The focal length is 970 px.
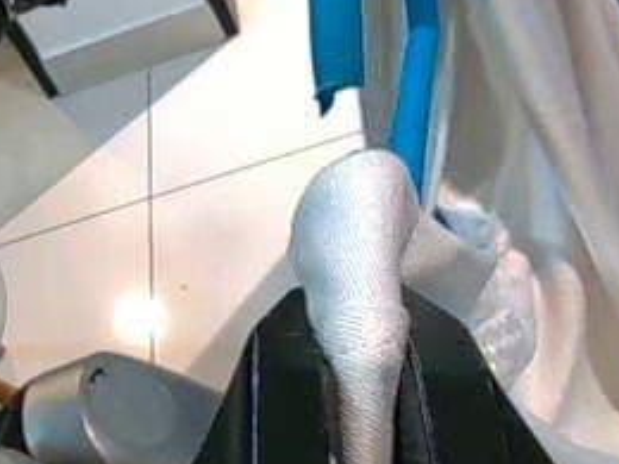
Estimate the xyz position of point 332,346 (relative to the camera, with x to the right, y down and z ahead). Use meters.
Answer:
(0.002, 0.010, 0.084)

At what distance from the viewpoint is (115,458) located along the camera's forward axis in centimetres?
45.2

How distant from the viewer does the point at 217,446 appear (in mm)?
76

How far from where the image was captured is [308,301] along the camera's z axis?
89 mm

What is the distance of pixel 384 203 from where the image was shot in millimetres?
100

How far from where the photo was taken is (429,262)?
4.06 inches

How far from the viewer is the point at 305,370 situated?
0.268 ft

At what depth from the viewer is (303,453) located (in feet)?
0.242

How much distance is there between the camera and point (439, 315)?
0.090 metres

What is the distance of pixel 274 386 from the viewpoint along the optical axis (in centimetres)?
7.9

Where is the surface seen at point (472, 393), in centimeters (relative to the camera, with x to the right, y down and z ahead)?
(1.3, 1.3, 8.1)
